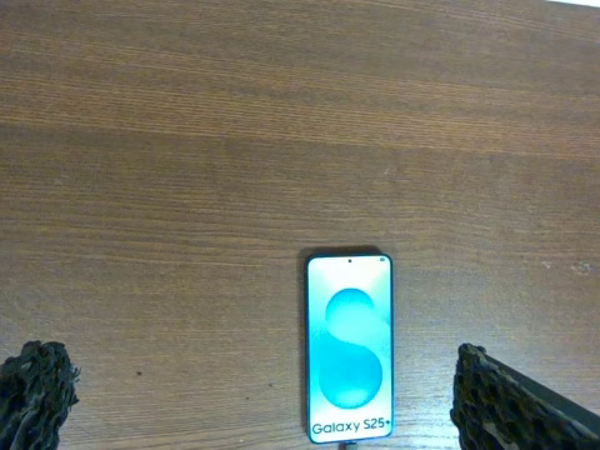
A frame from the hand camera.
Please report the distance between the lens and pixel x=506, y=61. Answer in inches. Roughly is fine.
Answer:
15
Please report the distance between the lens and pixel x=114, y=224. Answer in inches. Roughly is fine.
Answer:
12
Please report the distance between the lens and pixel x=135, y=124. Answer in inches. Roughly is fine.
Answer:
12
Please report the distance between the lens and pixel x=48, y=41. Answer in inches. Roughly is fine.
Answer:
12
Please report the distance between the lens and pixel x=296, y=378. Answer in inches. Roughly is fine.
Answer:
13
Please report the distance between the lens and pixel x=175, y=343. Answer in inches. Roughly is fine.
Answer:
12
